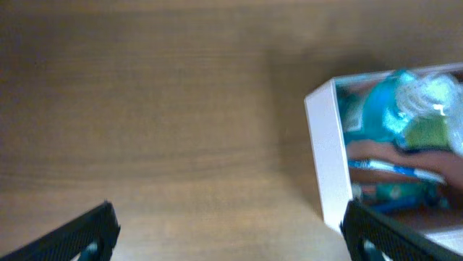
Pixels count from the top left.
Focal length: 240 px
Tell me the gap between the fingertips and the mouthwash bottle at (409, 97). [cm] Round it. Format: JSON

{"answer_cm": 21}

